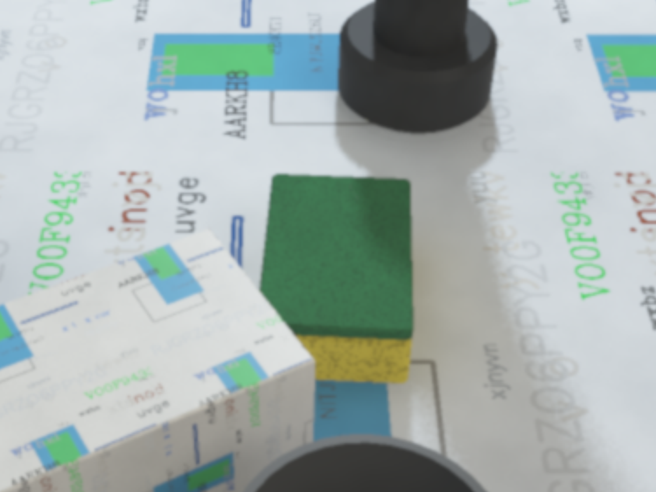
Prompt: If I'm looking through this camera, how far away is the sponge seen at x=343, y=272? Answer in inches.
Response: 18.5 inches

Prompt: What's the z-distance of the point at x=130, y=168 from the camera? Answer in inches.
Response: 22.1 inches

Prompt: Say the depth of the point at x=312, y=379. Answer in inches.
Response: 14.9 inches

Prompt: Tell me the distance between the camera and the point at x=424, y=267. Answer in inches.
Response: 20.4 inches

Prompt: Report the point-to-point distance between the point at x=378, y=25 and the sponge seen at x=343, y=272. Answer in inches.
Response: 6.2 inches

